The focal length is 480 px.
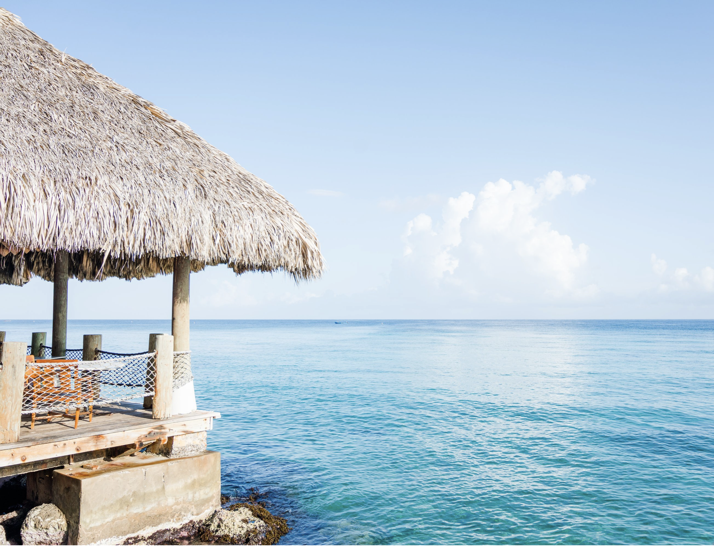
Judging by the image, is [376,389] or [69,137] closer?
[69,137]

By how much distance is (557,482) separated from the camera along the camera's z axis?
748 cm

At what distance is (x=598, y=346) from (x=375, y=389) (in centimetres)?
2906

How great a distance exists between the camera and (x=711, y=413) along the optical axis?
1267cm

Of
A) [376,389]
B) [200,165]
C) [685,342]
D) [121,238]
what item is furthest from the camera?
[685,342]

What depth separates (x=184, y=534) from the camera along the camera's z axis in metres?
4.80

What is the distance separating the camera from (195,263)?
6.54 meters

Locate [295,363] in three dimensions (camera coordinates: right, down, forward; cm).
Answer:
(-334, 493, 2617)

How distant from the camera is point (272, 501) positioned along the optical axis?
21.9 ft

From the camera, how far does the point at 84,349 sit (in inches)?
239

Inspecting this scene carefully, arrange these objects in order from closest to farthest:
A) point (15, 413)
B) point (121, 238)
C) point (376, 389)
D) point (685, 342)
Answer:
point (15, 413) < point (121, 238) < point (376, 389) < point (685, 342)

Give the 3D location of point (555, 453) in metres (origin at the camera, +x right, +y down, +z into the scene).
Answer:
(3.71, 3.38, 9.04)

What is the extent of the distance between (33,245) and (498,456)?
7910 mm

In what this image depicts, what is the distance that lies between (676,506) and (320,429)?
6.76 m

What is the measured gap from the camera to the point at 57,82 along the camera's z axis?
582cm

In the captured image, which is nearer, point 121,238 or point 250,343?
point 121,238

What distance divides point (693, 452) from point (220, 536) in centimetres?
888

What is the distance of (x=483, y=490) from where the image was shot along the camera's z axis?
710 centimetres

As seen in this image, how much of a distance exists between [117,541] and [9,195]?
10.8 ft

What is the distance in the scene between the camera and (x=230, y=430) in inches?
424

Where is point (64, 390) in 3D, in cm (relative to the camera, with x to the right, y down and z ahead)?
(-280, 113, 462)

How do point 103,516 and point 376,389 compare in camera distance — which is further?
point 376,389

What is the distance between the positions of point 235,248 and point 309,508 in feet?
12.0
